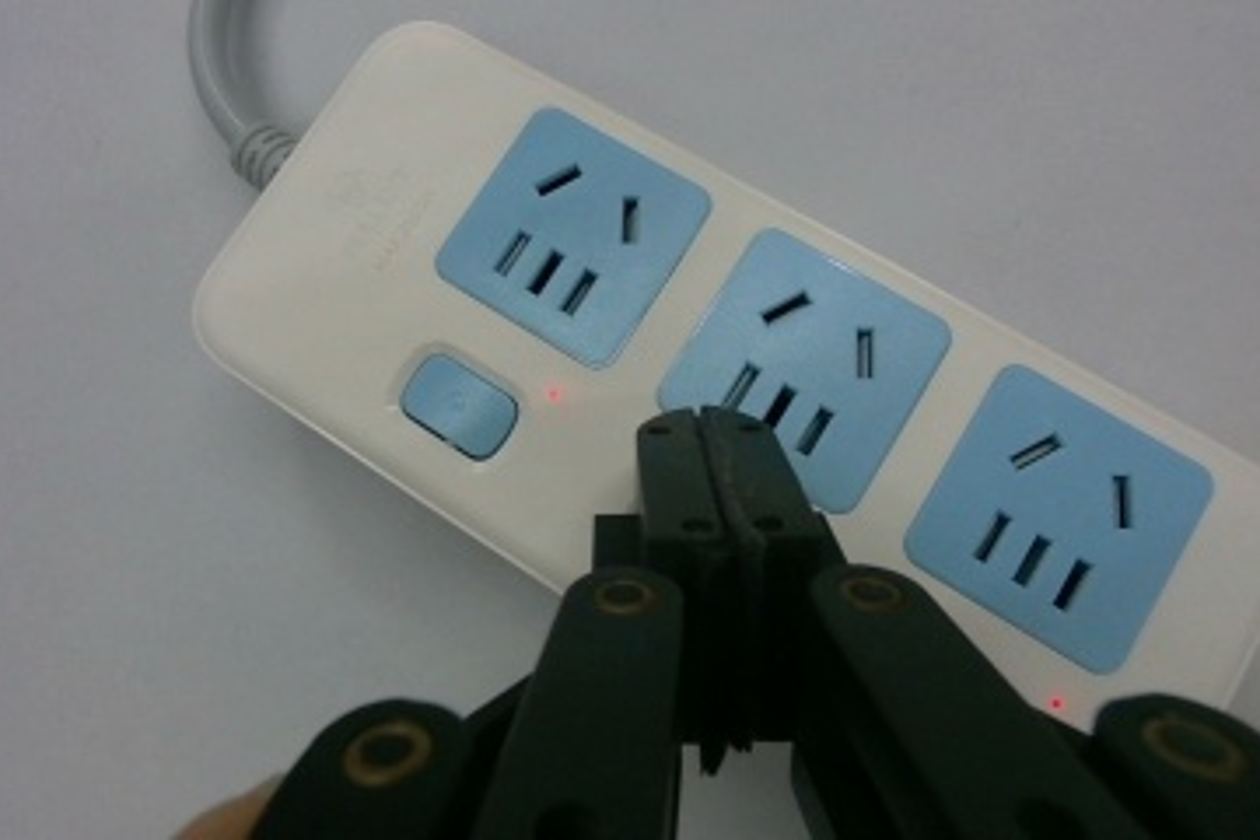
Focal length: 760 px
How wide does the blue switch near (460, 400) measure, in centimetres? about 1.1 cm
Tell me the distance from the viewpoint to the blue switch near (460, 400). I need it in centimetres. about 11.8 cm
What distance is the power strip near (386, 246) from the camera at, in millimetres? about 124 mm
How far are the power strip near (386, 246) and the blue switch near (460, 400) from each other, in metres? about 0.029 m
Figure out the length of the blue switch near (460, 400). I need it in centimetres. about 1.8 cm
